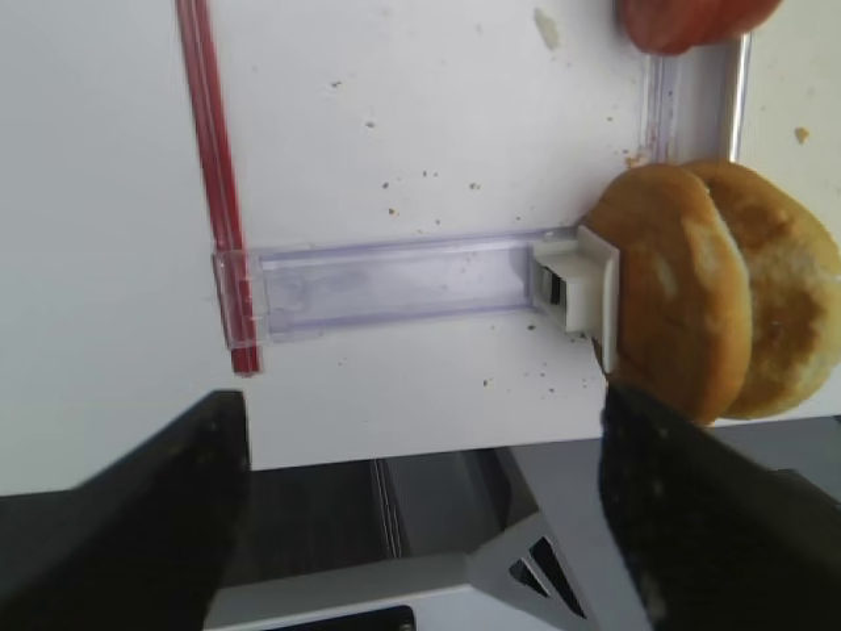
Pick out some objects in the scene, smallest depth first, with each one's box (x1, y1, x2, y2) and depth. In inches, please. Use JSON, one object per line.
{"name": "round brown bread", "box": [585, 164, 750, 425], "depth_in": 7.3}
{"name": "round brown bread", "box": [685, 162, 841, 418], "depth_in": 7.4}
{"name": "red stick", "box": [176, 0, 260, 376], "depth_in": 8.8}

